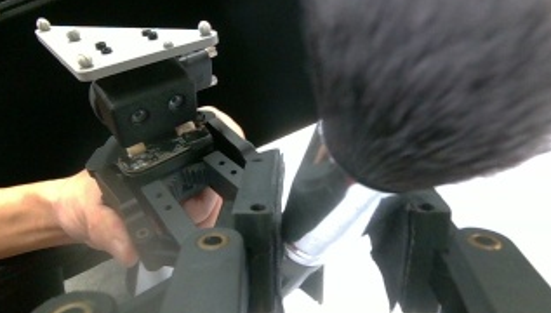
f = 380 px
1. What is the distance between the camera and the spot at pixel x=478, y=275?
5.9 cm.
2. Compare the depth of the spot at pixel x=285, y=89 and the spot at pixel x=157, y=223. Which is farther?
The spot at pixel x=285, y=89.
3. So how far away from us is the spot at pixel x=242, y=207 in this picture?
7.9 cm.
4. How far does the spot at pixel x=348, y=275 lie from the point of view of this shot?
25.4 cm.
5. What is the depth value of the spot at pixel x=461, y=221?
25.8 cm.
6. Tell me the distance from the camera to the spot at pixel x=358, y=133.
6.1 cm.
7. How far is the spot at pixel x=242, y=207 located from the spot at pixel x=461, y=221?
22.8 cm.
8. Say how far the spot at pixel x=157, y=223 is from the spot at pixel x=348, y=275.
14.4 cm.
